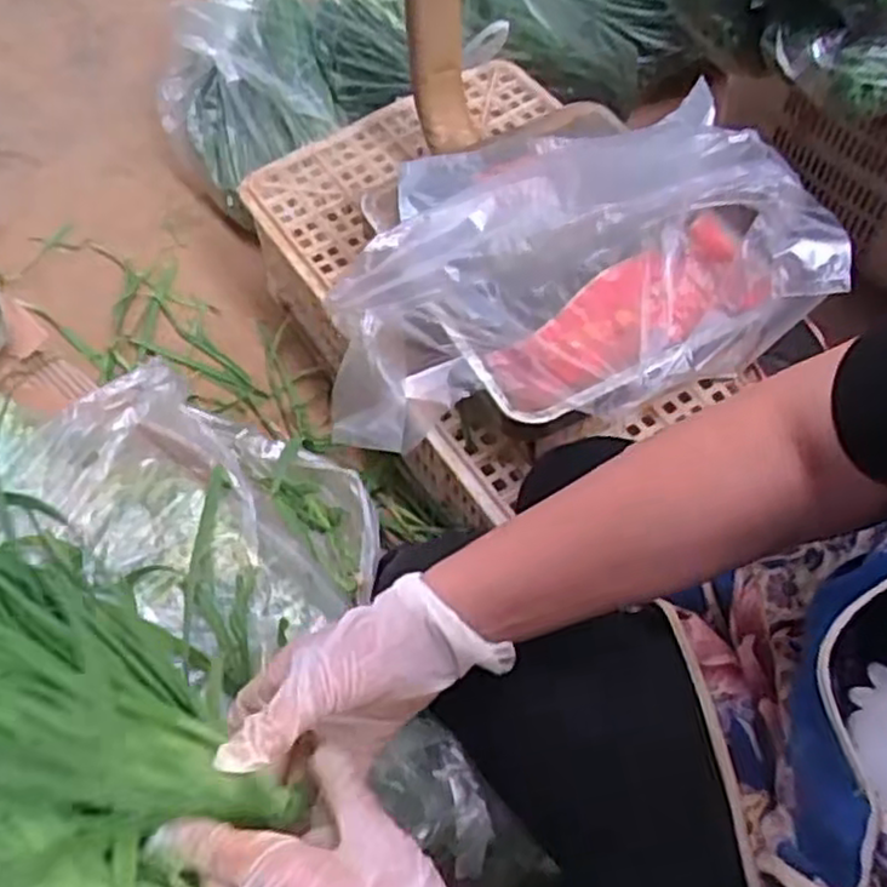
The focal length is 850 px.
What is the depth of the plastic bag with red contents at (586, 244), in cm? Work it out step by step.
Opposite edges: (333, 383), (849, 241)
True span ≈ 44.2 cm
Span in pixels = √((849 − 333)² + (383 − 241)²) = 535 px
Distance = focal length × true span / span in pixels = 850 × 44.2 / 535 = 70.2 cm
